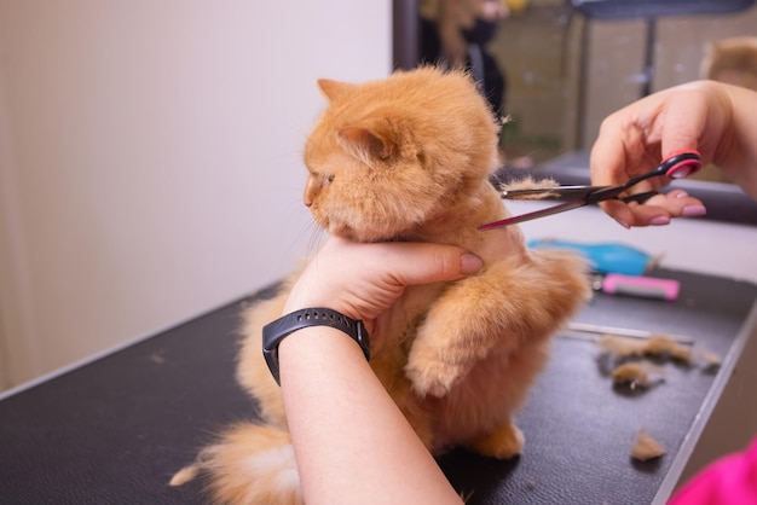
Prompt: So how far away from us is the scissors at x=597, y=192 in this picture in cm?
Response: 61.8 centimeters, roughly.

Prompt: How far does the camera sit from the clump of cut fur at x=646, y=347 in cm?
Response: The clump of cut fur at x=646, y=347 sits about 83.3 centimeters away.

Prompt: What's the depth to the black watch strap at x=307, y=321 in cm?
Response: Looks like 58.1 centimeters.

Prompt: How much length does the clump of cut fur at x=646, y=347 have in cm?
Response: around 8.2 centimeters

